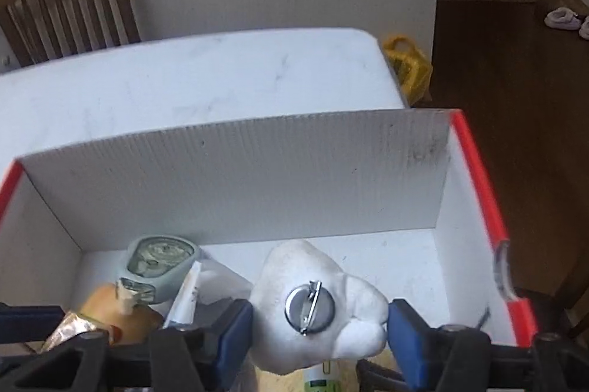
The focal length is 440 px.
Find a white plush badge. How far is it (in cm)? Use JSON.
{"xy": [314, 305], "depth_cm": 13.8}
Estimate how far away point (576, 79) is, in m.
1.678
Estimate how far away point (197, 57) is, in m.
0.488
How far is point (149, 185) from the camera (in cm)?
26.4
